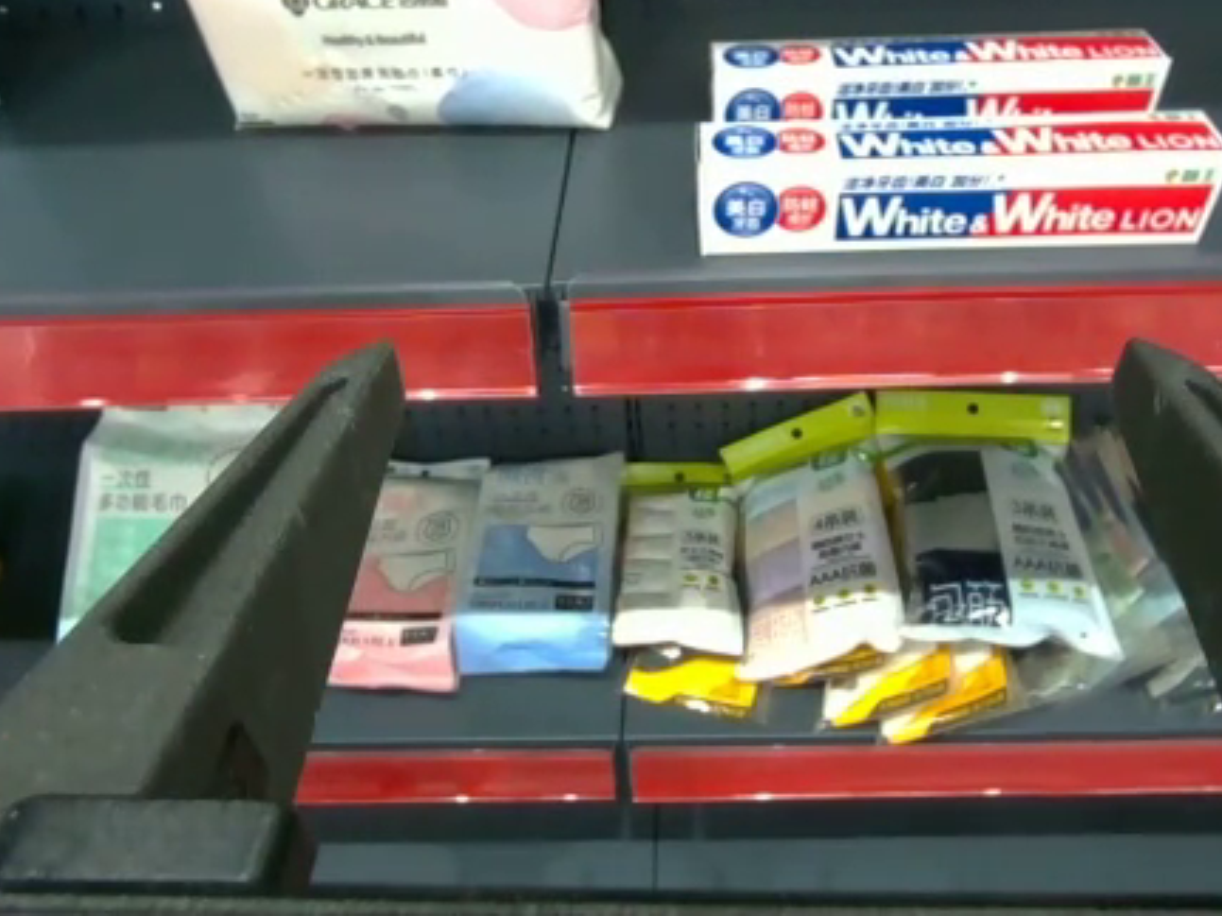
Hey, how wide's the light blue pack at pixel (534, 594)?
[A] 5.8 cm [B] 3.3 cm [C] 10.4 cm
C
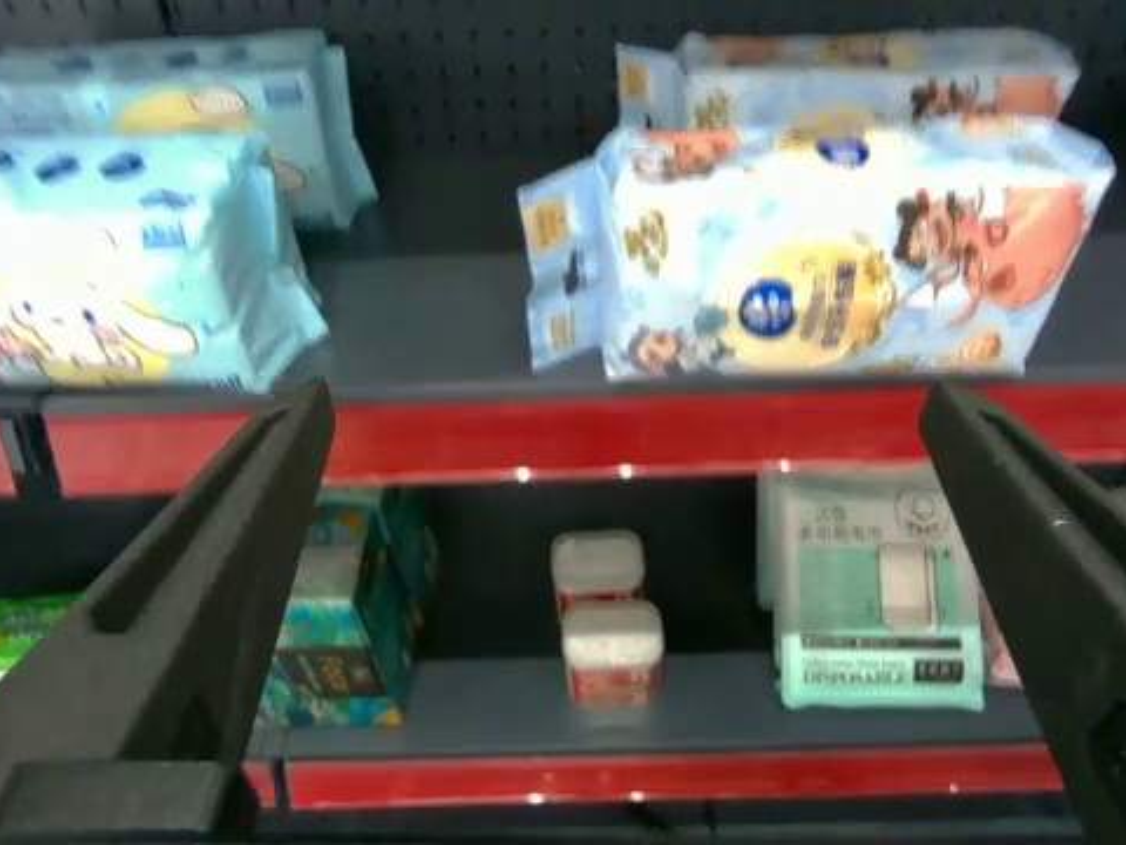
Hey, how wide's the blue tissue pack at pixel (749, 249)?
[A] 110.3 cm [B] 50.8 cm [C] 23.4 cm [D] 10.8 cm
D
